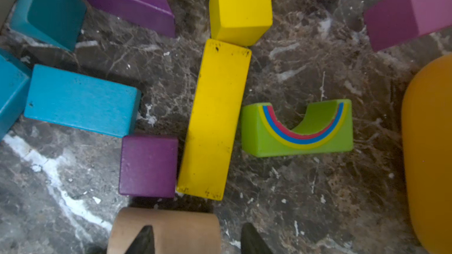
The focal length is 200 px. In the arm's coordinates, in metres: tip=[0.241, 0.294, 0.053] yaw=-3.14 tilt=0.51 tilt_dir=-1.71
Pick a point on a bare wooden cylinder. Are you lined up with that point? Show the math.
Bare wooden cylinder: at (187, 232)
Going straight down, the gripper lands at: (195, 214)
Gap right in the image ≈ -0.005 m
Gap up in the image ≈ -0.006 m
Image right, in the arm's axes = (cos(yaw), sin(yaw)) = (cos(-3.14), sin(-3.14)) = (-1.000, -0.002)
Image up, in the arm's axes = (-sin(yaw), cos(yaw)) = (0.002, -1.000)
Move = gap right × image right + gap up × image up = -0.005 × (-1.000, -0.002) + (-0.006) × (0.002, -1.000) = (0.005, 0.006) m
New position = tip + move = (0.241, 0.294) + (0.005, 0.006) = (0.246, 0.300) m
Distance to move = √(0.005² + 0.006²) = 0.008 m
Lined up (within 0.02 m)? 0.008 < 0.02, so yes
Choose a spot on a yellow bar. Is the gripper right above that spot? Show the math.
Yellow bar: at (224, 67)
Going straight down, the gripper lands at: (195, 214)
Gap right in the image ≈ 0.017 m
Gap up in the image ≈ 0.083 m
Image right, in the arm's axes = (cos(yaw), sin(yaw)) = (cos(-3.14), sin(-3.14)) = (-1.000, -0.002)
Image up, in the arm's axes = (-sin(yaw), cos(yaw)) = (0.002, -1.000)
Move = gap right × image right + gap up × image up = 0.017 × (-1.000, -0.002) + 0.083 × (0.002, -1.000) = (-0.017, -0.083) m
New position = tip + move = (0.241, 0.294) + (-0.017, -0.083) = (0.224, 0.211) m
Distance to move = √((-0.017)² + (-0.083)²) = 0.085 m
Lined up (within 0.02 m)? 0.085 ≥ 0.02, so no
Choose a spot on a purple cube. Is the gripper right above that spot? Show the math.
Purple cube: at (149, 153)
Going straight down, the gripper lands at: (195, 214)
Gap right in the image ≈ -0.025 m
Gap up in the image ≈ 0.035 m
Image right, in the arm's axes = (cos(yaw), sin(yaw)) = (cos(-3.14), sin(-3.14)) = (-1.000, -0.002)
Image up, in the arm's axes = (-sin(yaw), cos(yaw)) = (0.002, -1.000)
Move = gap right × image right + gap up × image up = -0.025 × (-1.000, -0.002) + 0.035 × (0.002, -1.000) = (0.025, -0.035) m
New position = tip + move = (0.241, 0.294) + (0.025, -0.035) = (0.266, 0.259) m
Distance to move = √(0.025² + (-0.035)²) = 0.043 m
Lined up (within 0.02 m)? 0.043 ≥ 0.02, so no
